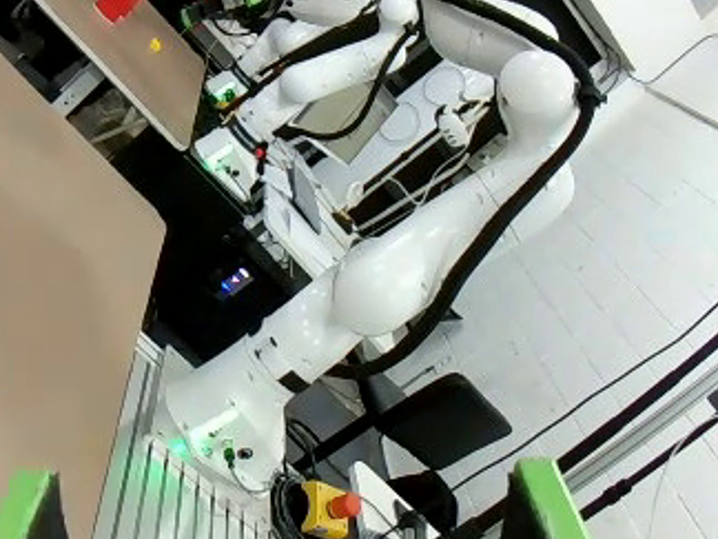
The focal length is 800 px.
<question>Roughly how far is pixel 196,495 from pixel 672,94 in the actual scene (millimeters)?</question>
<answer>About 3630 millimeters</answer>
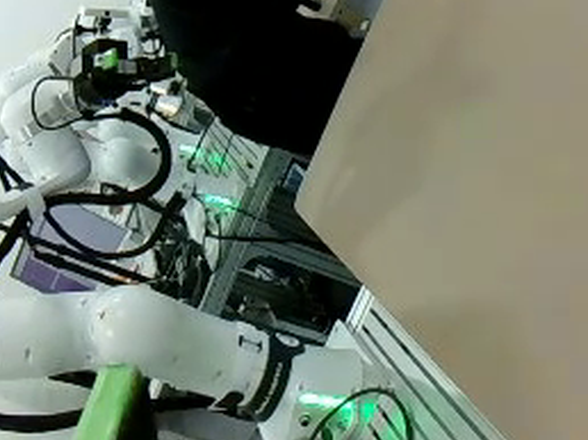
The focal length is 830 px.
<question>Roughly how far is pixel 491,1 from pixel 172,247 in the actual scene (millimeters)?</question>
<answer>About 1805 millimeters</answer>
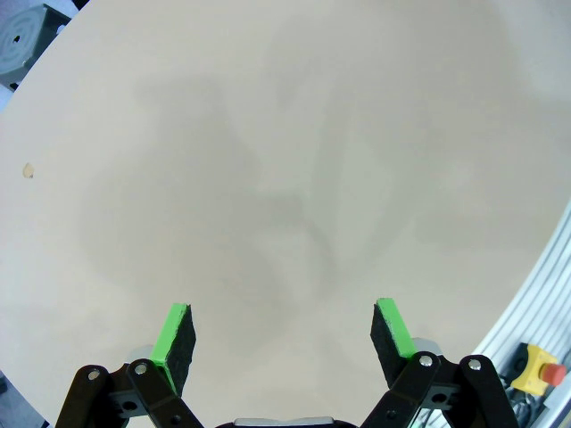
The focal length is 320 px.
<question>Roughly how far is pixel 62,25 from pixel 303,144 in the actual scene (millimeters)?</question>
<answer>About 1113 millimeters</answer>
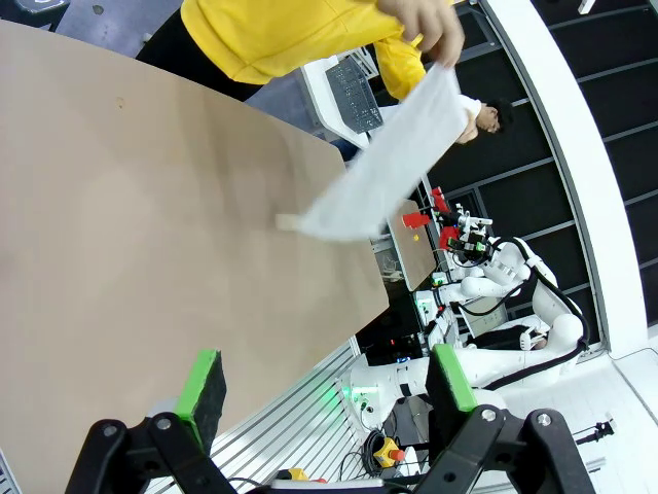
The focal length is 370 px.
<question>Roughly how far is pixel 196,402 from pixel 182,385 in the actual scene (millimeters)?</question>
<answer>About 371 millimeters</answer>
